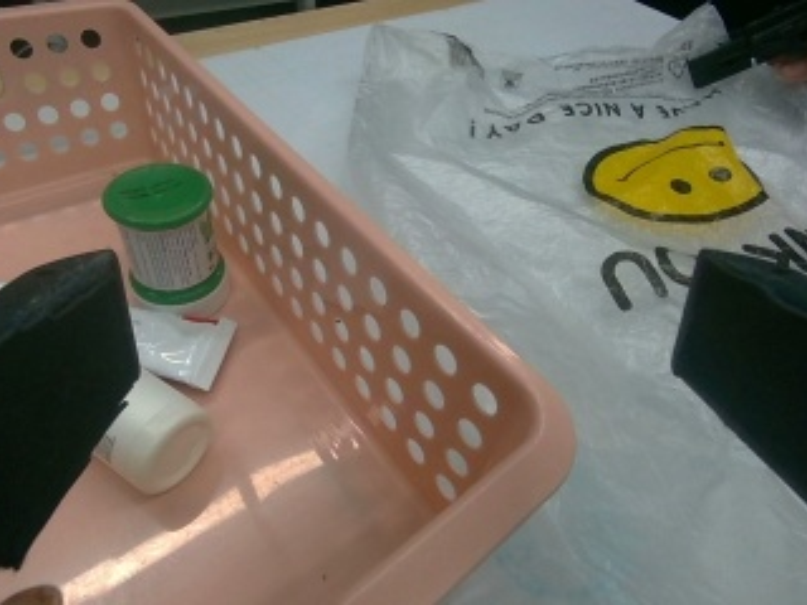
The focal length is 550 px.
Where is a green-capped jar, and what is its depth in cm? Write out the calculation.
Position in the image: (157, 195)
Edges: (151, 164), (177, 310)
Size in pixels = sqrt((177 - 151)^2 + (310 - 164)^2) = 148 px
Actual size ≈ 5.9 cm
Distance = focal length * actual size / size in pixels = 550 * 5.9 / 148 = 21.9 cm
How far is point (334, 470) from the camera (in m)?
0.192
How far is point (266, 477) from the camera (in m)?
0.189
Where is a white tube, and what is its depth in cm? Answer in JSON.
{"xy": [182, 346], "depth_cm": 21.2}
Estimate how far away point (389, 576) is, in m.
0.094
